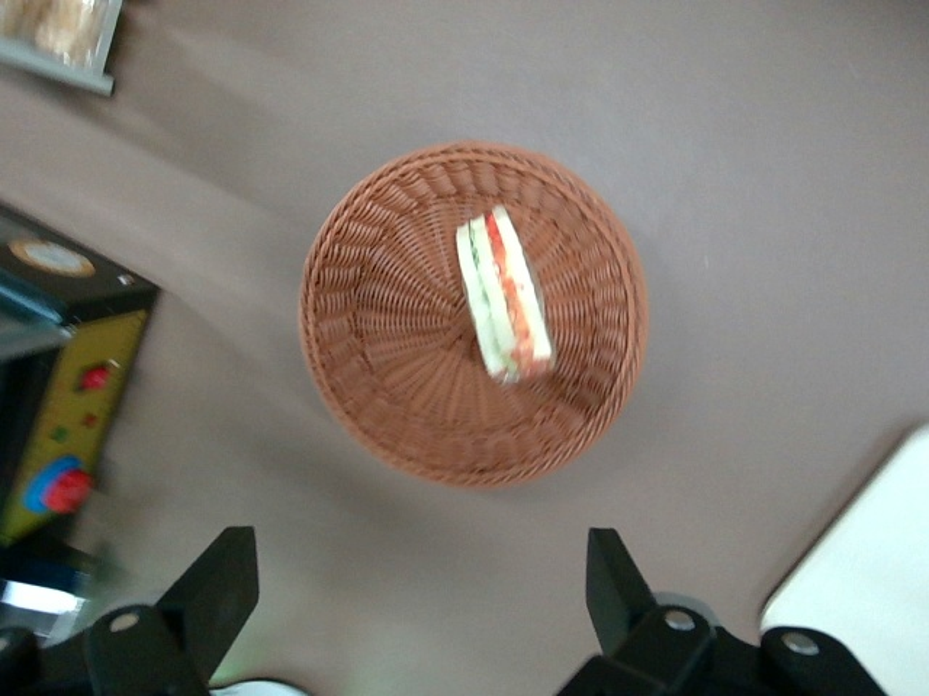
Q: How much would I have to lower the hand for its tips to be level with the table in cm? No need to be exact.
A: ~37 cm
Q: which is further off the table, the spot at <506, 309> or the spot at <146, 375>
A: The spot at <506, 309>
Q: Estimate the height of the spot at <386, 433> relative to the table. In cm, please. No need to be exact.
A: ~4 cm
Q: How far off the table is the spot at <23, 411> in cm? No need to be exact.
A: ~13 cm
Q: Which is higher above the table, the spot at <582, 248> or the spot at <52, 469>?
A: The spot at <52, 469>
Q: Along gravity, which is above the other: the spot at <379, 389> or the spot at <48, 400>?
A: The spot at <48, 400>
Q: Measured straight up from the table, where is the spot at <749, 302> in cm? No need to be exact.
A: ~0 cm
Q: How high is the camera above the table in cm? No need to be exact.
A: ~52 cm
